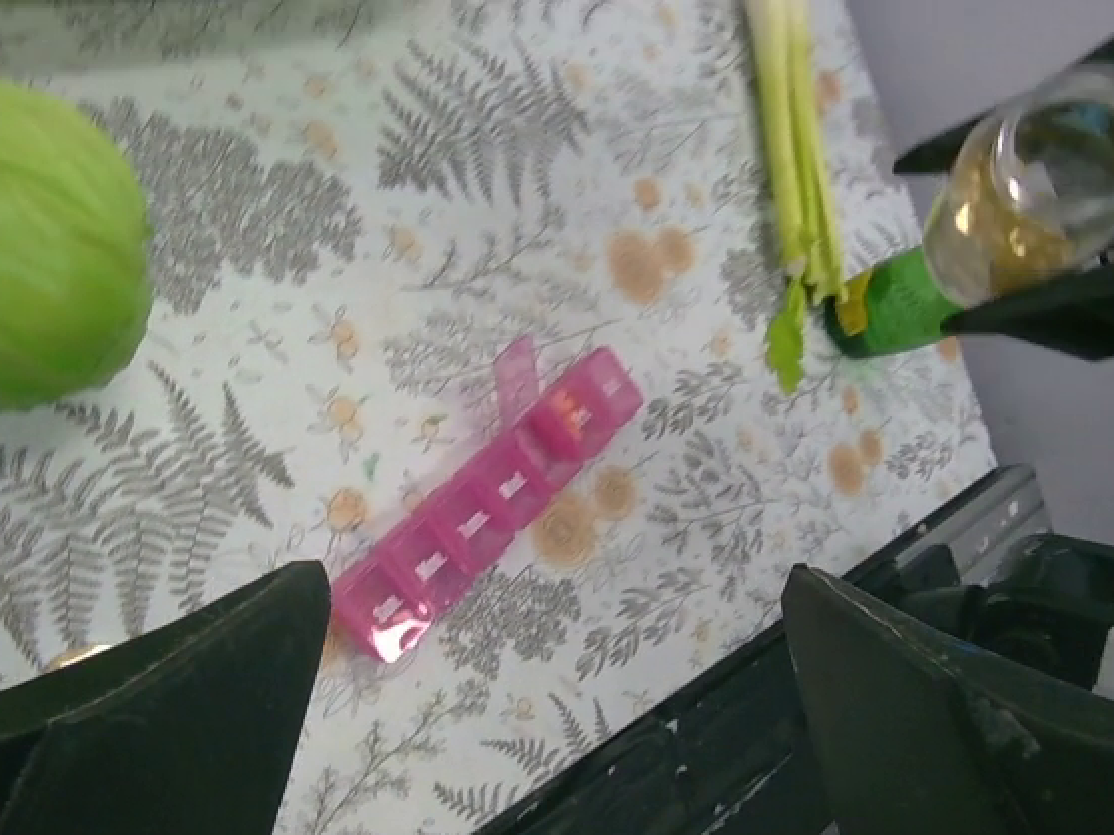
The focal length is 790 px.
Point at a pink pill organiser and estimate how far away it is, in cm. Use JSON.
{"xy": [421, 569], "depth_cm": 33.1}
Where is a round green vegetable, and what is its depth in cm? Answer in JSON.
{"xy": [43, 209], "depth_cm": 20.8}
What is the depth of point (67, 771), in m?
0.073
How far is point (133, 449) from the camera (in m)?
0.295
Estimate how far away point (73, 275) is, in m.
0.213
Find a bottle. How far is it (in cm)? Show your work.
Pixel: (1052, 175)
Edge pixels: (961, 151), (1033, 285)
Span in pixels = √((1033 − 961)² + (285 − 151)²) = 152 px
Actual span ≈ 4.5 cm
Depth = focal length × actual span ÷ span in pixels = 790 × 4.5 ÷ 152 = 23.4 cm
